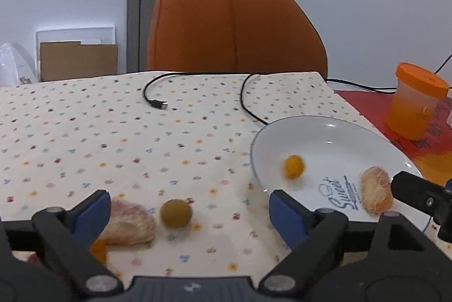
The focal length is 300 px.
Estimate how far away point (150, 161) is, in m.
0.32
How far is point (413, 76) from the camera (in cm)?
36.6
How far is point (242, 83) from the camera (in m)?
0.52
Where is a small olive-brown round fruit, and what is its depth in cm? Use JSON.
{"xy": [176, 212], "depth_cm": 23.9}
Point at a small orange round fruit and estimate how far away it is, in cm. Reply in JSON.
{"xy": [295, 166], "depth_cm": 29.3}
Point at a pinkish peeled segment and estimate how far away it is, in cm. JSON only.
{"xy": [131, 224], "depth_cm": 22.9}
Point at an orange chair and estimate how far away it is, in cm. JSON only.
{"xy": [235, 34], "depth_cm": 67.7}
